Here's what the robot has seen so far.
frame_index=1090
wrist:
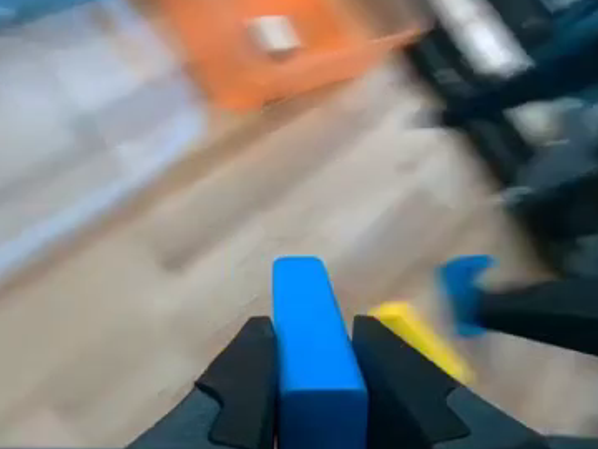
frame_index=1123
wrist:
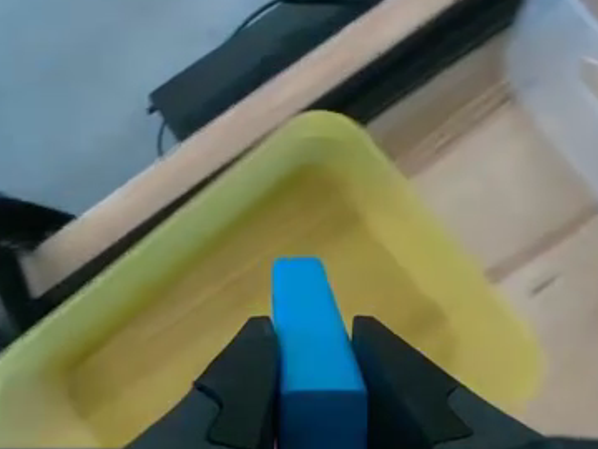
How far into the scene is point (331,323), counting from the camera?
3.9 inches
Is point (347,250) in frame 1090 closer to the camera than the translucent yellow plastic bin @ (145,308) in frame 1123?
nope
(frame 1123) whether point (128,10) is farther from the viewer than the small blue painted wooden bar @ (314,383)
yep
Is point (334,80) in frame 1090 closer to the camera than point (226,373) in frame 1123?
nope
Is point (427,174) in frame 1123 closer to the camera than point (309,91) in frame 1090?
yep
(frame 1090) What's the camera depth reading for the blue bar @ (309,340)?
3.7 inches
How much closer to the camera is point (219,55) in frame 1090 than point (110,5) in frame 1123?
31.6 inches
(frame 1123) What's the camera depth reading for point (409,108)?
10.3 inches
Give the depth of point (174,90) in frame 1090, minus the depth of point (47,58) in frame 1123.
-31.0 inches
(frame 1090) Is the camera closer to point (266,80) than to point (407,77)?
yep
